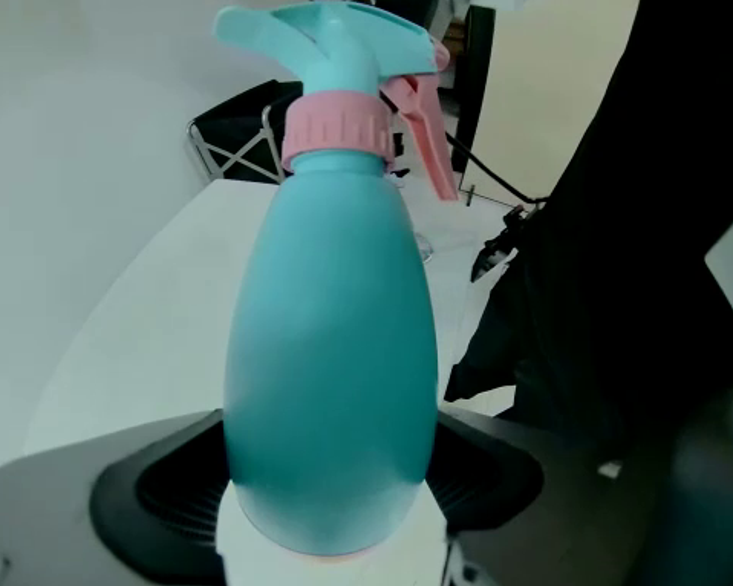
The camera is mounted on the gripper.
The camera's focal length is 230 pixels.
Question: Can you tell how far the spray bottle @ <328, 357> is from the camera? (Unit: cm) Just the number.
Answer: 5.8

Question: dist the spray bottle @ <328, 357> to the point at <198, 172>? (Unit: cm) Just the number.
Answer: 141.6

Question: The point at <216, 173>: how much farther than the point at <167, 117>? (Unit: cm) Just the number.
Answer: 34.3

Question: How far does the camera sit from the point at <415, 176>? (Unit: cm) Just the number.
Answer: 180.3

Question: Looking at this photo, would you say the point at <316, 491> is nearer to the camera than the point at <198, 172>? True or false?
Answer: true

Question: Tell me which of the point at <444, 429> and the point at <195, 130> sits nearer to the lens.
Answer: point at <444, 429>

